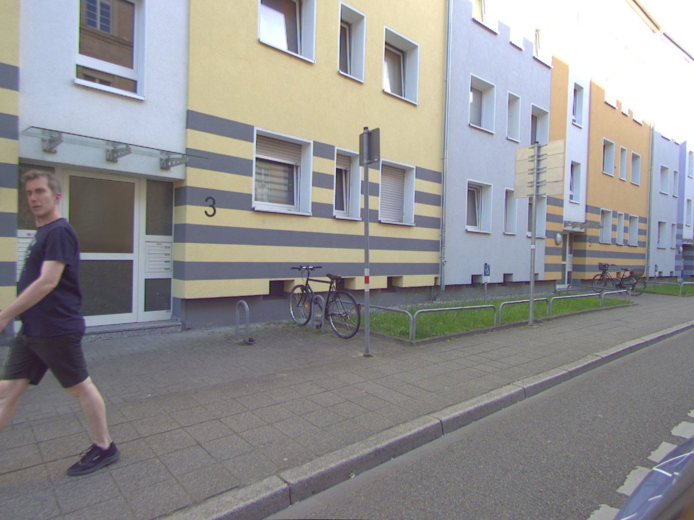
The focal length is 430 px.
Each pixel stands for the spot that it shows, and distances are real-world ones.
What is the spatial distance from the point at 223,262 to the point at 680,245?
26.7 meters

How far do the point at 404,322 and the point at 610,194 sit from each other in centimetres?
1526

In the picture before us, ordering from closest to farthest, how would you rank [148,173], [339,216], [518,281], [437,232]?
[148,173], [339,216], [437,232], [518,281]

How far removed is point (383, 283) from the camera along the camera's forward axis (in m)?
9.62

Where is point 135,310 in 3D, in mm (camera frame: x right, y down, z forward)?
(-3196, 732, 6316)

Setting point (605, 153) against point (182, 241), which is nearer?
point (182, 241)

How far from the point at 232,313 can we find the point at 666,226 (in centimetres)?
2518

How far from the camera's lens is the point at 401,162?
9910mm

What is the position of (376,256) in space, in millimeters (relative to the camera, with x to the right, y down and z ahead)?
(619, -66, 9449)

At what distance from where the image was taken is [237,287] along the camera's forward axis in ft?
23.1

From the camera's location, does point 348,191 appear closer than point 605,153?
Yes

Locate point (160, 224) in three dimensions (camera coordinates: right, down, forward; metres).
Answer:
(-2.91, -0.54, 6.53)

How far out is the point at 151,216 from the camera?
646 centimetres

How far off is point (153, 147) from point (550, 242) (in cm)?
1320

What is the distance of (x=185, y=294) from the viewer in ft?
20.9

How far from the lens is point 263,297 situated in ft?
25.2

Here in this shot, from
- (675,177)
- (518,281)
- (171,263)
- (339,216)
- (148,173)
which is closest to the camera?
(148,173)

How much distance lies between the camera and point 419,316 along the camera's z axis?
26.3ft

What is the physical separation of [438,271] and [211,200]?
21.1 ft

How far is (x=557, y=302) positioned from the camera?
11196 mm

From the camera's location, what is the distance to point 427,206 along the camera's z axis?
10684 millimetres

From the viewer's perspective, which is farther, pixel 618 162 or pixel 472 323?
pixel 618 162

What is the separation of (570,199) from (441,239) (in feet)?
25.0
